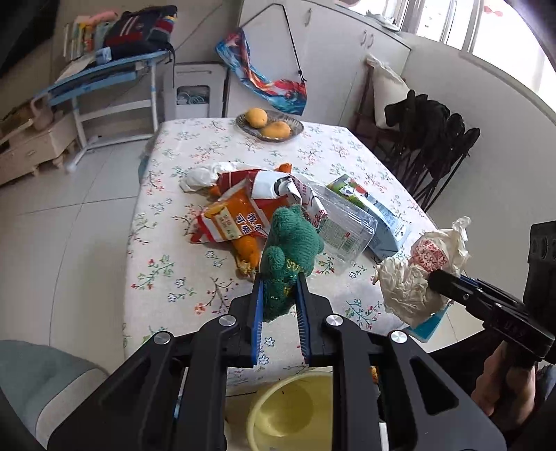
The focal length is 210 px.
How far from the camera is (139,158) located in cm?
98.4

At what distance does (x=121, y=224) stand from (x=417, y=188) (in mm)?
1555

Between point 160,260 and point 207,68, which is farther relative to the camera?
point 207,68

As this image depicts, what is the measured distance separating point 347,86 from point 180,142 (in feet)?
4.226

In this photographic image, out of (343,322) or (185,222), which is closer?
(343,322)

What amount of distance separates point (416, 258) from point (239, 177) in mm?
193

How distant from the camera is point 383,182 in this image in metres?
0.400

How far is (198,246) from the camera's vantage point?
226 mm

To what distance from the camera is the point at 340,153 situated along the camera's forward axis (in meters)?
0.443

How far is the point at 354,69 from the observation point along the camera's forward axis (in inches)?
41.78

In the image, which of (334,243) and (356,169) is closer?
(334,243)

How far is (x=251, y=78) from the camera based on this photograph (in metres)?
0.963

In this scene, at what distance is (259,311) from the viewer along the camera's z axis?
8.9 centimetres

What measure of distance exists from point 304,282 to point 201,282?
131mm

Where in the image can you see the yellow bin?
[295,413]

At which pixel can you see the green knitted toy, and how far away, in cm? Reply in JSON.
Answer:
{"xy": [288, 253], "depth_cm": 11.0}

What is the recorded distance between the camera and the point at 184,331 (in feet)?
0.528

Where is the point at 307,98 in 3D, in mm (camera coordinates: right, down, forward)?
(196, -811, 1183)

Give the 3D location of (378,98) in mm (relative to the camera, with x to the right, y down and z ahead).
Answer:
(653, -819, 1086)
